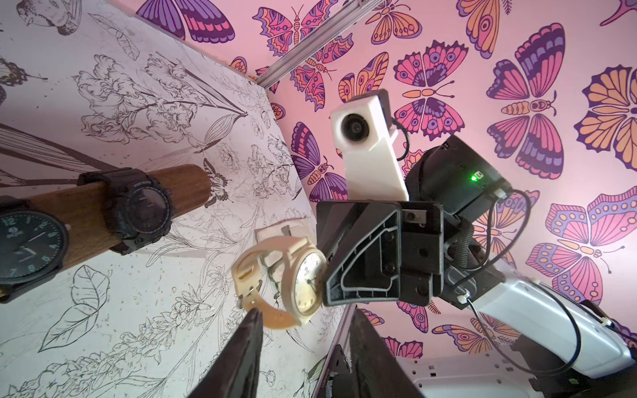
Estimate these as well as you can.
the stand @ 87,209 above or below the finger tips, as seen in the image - above
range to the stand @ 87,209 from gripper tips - 18 cm
